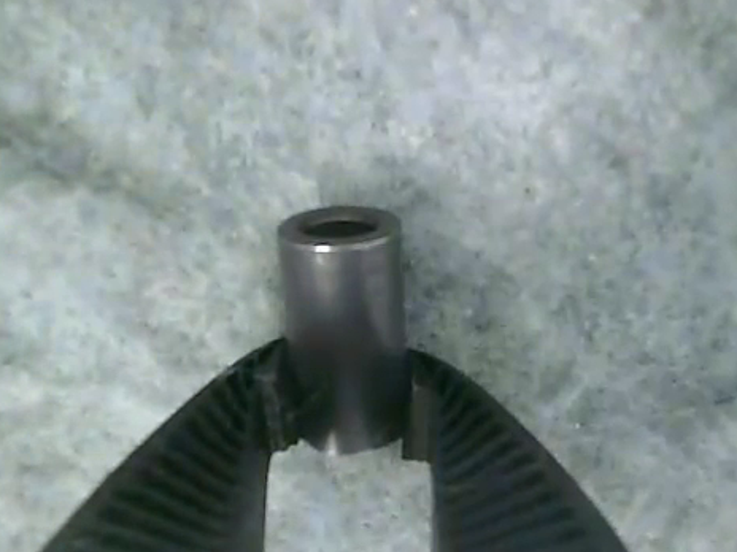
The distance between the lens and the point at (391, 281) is 0.10 m.
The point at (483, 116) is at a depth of 0.11 m.
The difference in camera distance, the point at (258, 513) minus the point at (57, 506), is -0.03 m.
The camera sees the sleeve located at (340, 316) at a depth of 0.10 m.
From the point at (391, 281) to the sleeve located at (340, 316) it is 0.01 m.
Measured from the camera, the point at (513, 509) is 0.09 m away.
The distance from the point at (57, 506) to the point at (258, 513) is 0.05 m.
